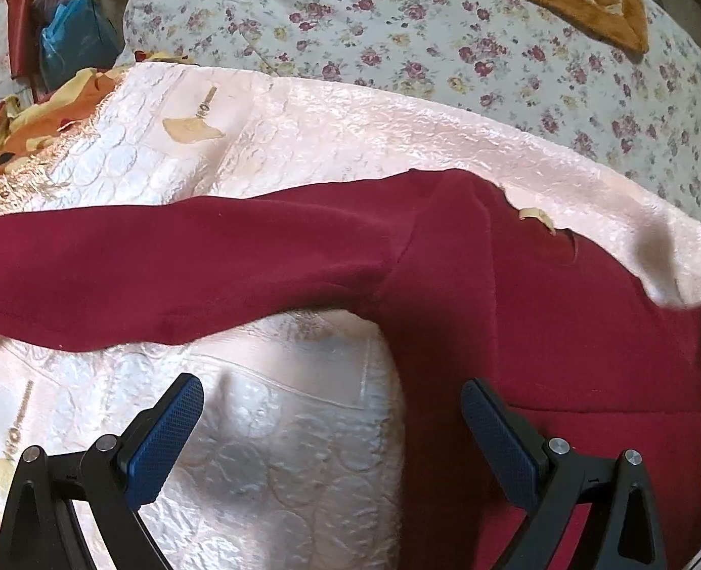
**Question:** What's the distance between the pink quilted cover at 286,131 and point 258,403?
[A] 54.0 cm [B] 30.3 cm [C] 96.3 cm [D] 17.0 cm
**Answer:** [B]

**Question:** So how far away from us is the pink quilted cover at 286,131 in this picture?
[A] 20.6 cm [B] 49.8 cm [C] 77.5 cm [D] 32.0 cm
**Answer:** [D]

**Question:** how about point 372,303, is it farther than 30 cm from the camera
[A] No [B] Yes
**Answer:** [A]

